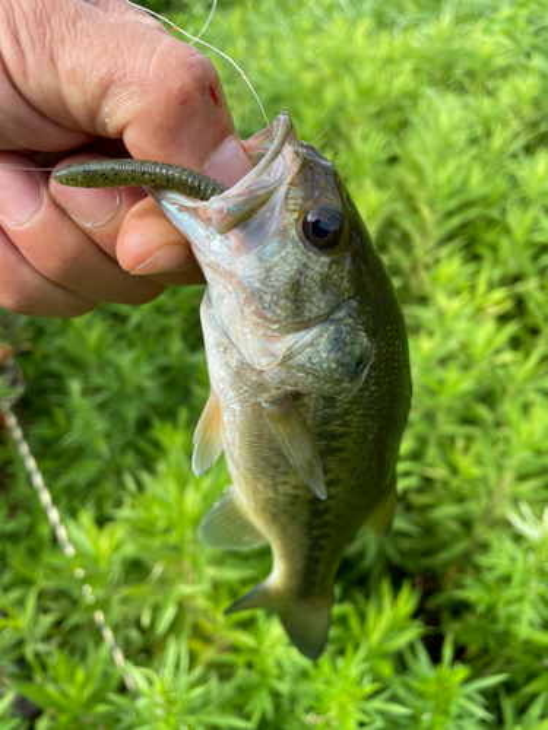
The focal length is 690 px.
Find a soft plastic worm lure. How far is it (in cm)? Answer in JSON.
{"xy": [139, 177], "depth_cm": 18.3}
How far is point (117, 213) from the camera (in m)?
0.224
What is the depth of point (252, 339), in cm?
20.5
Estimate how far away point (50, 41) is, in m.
0.202
